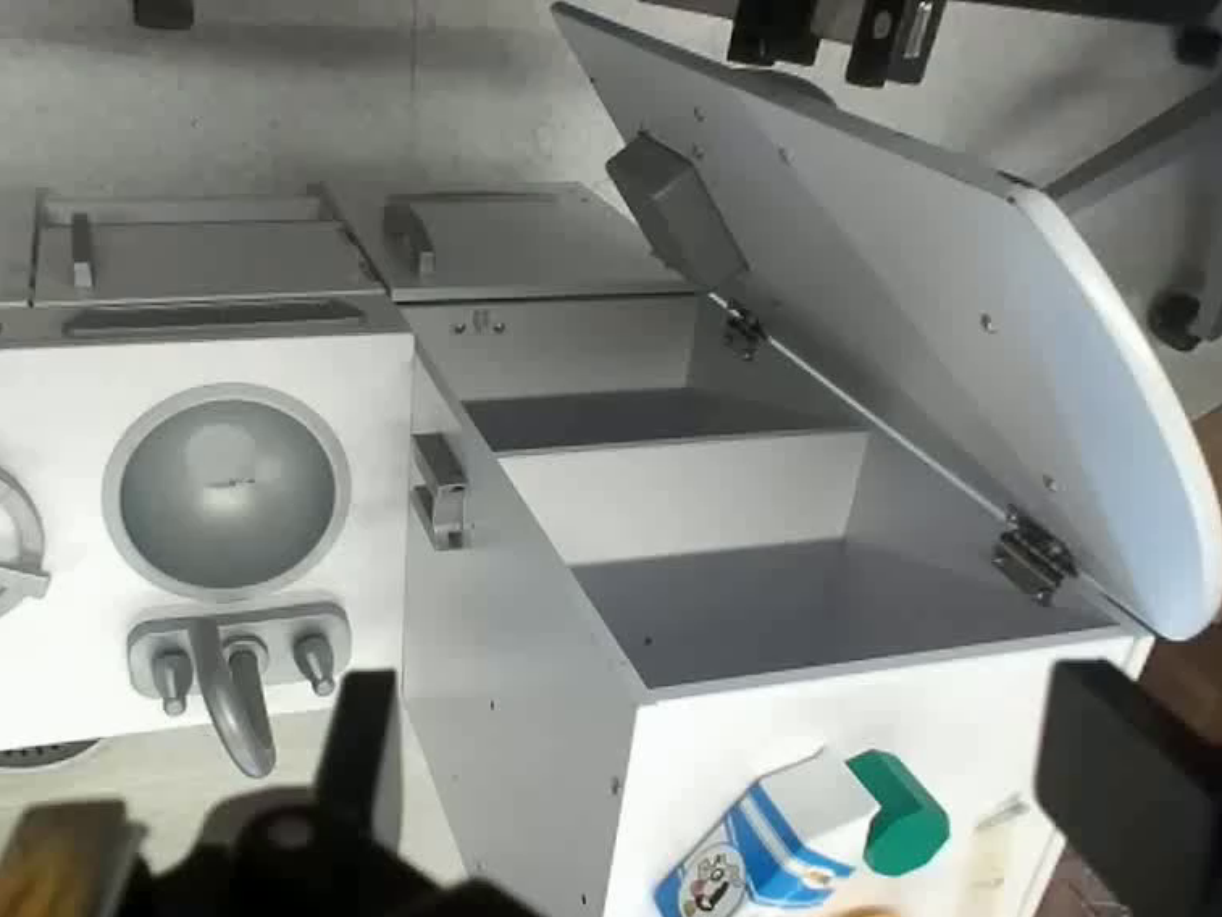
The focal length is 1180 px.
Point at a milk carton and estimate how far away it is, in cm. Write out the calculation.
Pixel: (825, 817)
Endpoints: (753, 785), (824, 902)
Size in the image = sqrt((824 - 753)**2 + (902 - 785)**2) = 137 px
Actual size ~ 5.6 cm
Depth = focal length * actual size / size in the image = 1180 * 5.6 / 137 = 48.2 cm
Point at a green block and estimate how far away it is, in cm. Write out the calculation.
Pixel: (911, 825)
Endpoints: (890, 755), (911, 871)
Size in the image = sqrt((911 - 890)**2 + (871 - 755)**2) = 118 px
Actual size ~ 5.1 cm
Depth = focal length * actual size / size in the image = 1180 * 5.1 / 118 = 51.0 cm
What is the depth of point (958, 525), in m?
0.670
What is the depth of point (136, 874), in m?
0.109
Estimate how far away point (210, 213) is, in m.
1.041
